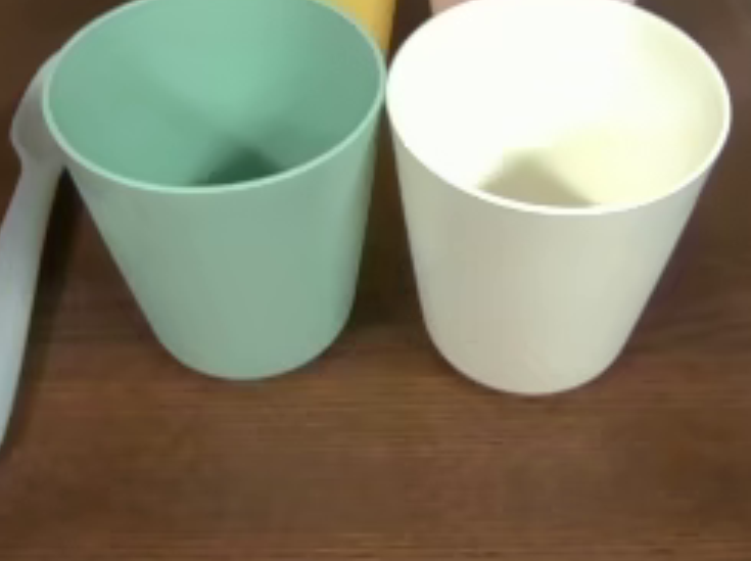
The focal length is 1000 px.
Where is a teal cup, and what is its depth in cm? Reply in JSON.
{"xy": [216, 84], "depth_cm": 27.0}
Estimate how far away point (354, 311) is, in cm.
28.9
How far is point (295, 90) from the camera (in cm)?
26.9
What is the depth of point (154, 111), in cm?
26.3
